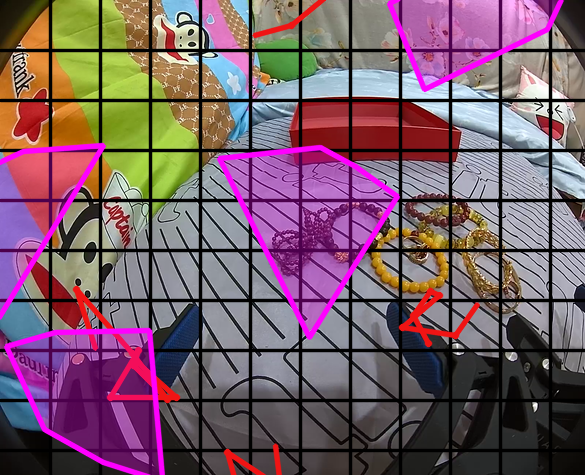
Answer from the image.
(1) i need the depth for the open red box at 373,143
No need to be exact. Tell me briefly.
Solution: The camera is 26 cm from the open red box at 373,143.
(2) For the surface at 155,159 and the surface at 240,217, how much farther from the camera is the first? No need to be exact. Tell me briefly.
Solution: Around 5 cm, I think.
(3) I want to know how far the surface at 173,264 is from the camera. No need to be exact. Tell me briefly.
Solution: 19 cm or so.
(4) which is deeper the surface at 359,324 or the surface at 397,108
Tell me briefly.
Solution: I'd go with the surface at 397,108.
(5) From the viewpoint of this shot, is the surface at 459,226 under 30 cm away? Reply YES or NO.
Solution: YES
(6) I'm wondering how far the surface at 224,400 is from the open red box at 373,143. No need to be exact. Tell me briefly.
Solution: The distance is about 30 cm.
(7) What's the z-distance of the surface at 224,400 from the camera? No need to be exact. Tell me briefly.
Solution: Its depth is about 10 cm.
